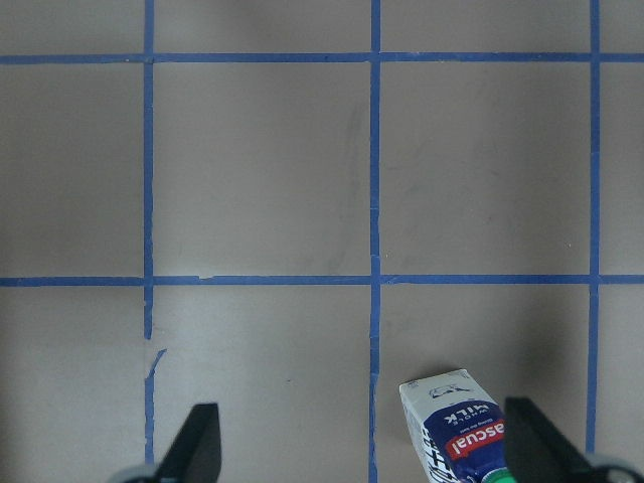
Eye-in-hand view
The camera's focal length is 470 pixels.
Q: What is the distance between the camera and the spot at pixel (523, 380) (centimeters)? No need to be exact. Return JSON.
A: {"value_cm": 51}
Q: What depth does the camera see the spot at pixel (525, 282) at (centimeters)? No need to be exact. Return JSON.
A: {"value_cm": 51}
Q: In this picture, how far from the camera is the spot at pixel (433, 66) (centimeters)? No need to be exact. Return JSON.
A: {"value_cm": 50}
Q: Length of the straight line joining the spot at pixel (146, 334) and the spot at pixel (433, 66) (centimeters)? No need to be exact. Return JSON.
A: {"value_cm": 42}
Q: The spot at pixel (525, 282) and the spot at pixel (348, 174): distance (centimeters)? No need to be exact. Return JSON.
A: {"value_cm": 22}
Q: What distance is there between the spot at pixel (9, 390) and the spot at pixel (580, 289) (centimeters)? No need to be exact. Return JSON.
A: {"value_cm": 63}
